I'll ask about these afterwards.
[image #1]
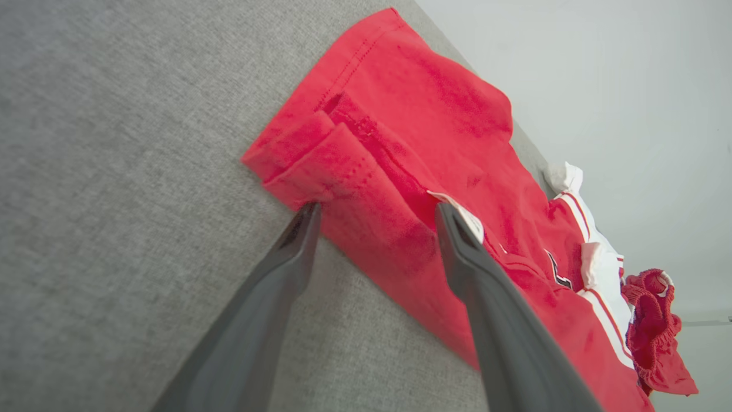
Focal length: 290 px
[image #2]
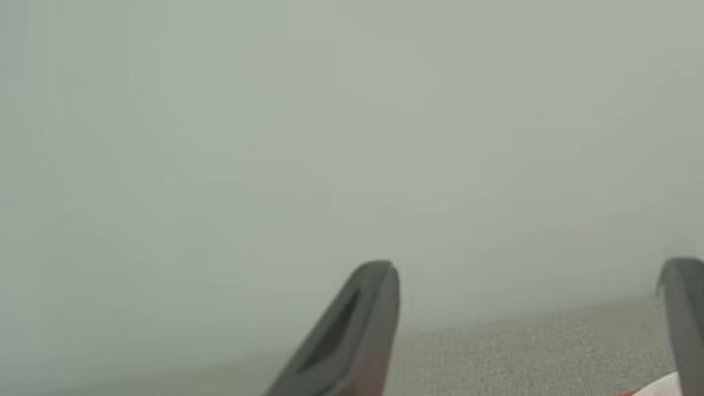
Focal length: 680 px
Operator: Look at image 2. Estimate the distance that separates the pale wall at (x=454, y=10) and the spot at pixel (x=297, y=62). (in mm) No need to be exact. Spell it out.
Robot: one hundred ten millimetres
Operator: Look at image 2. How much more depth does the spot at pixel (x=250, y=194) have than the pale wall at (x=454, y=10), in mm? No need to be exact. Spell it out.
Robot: eighty-four millimetres
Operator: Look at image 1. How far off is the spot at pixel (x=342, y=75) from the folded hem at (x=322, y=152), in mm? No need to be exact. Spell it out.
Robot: sixty-four millimetres
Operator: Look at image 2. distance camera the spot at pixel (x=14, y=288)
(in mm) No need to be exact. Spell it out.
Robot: five hundred ninety-one millimetres
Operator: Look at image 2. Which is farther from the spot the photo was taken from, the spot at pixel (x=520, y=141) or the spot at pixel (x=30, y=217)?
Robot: the spot at pixel (x=30, y=217)
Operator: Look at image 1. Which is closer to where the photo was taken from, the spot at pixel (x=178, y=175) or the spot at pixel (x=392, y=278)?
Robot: the spot at pixel (x=178, y=175)
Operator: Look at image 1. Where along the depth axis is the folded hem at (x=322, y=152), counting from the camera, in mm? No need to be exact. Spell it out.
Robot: ninety-seven millimetres
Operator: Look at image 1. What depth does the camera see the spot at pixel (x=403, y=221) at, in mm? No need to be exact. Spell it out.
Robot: one hundred twelve millimetres
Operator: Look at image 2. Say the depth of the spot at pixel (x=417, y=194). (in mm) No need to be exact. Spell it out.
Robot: four hundred ninety-two millimetres
